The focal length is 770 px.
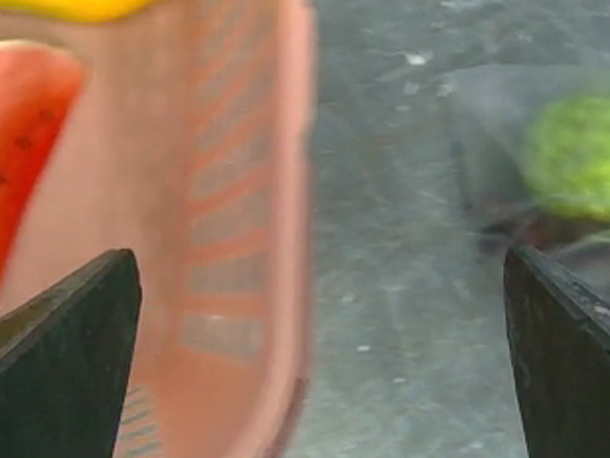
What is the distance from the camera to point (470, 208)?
0.437 m

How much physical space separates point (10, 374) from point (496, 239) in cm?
37.7

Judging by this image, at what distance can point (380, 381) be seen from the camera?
0.414 metres

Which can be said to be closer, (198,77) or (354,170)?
(198,77)

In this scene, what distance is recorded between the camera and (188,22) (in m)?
0.376

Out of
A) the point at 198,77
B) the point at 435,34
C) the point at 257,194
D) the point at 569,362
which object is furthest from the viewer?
the point at 435,34

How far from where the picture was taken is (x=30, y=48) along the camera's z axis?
0.342 meters

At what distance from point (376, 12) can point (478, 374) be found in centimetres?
21.0

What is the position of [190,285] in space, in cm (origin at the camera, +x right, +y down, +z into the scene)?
(-5.2, 2.5, 35.7)

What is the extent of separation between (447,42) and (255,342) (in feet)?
0.871

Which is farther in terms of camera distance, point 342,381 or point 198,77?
point 342,381

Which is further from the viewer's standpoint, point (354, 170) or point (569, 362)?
point (354, 170)

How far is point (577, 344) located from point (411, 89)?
344 mm

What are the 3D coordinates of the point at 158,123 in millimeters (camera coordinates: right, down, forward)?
(-74, -54, 393)

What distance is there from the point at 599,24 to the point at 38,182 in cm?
34.6

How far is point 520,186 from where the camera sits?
420mm

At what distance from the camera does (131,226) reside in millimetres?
385

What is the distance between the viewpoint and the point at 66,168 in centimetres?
37.9

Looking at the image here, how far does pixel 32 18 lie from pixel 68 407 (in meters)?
0.308

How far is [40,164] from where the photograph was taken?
1.193ft

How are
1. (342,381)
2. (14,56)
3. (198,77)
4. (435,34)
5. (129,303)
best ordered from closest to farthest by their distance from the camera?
(129,303) → (14,56) → (198,77) → (342,381) → (435,34)

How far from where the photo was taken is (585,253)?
41.1cm

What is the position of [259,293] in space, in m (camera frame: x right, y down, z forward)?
(-0.014, 0.020, 0.246)
